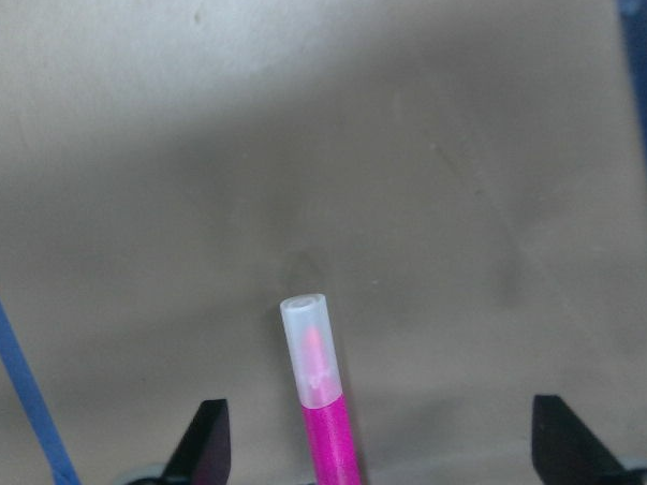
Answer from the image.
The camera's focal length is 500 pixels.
Q: how far forward along the tool axis is the pen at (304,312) relative to the finger tips
Measure in centimetres.
A: About 0.8 centimeters
Q: How much should the hand move up or down, in its own frame, to line up with the pen in centimetres?
A: Up 2.9 centimeters
Q: How far to the side of the end effector does the pen lie in centimetres?
A: Left 2.4 centimeters
